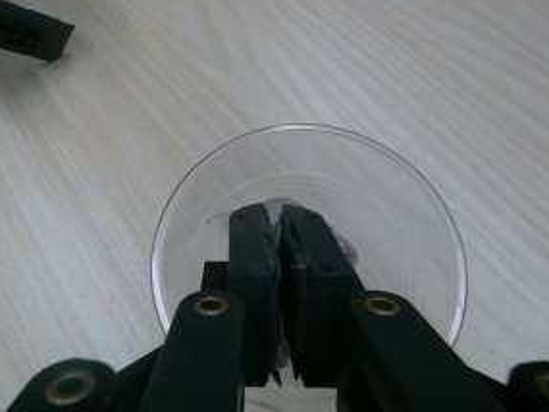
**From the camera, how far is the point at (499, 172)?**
0.209 meters

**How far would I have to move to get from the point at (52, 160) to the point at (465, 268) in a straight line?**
0.205 meters

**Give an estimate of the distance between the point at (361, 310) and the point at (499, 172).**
0.168 meters

